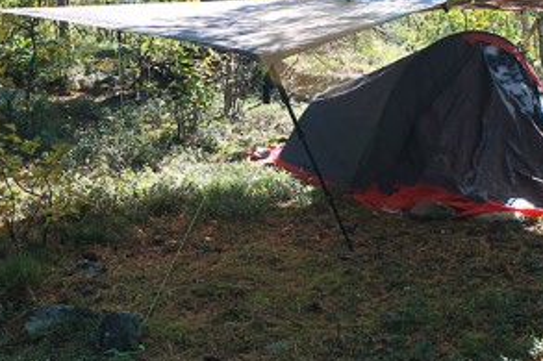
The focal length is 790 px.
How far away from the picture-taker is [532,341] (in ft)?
15.9

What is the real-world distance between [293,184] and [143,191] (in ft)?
5.22

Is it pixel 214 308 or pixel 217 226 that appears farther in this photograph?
pixel 217 226

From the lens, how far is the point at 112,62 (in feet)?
51.8

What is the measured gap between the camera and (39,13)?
717 centimetres

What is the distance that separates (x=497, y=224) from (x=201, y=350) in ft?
10.7

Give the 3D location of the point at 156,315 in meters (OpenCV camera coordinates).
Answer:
(-0.83, 0.97, 5.65)

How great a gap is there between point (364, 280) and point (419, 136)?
2.10 m

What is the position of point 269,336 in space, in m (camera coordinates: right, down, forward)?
(-0.02, 1.04, 5.30)

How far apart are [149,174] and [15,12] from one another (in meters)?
2.45

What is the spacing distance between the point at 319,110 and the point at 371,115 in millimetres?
982

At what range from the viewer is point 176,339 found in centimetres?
525

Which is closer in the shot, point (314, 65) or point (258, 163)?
point (258, 163)

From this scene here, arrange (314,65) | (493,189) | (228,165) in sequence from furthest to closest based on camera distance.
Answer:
(314,65), (228,165), (493,189)

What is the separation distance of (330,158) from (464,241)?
2.15 m

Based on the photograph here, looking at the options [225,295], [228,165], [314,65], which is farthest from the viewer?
[314,65]

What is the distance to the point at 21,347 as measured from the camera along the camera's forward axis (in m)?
5.05

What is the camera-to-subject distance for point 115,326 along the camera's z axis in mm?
5147

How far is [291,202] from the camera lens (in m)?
8.18

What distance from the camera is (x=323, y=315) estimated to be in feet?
18.4

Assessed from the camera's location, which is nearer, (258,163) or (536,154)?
(536,154)

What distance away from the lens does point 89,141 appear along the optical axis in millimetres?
9967

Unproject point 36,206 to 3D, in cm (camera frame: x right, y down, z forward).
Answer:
(-217, 24, 719)
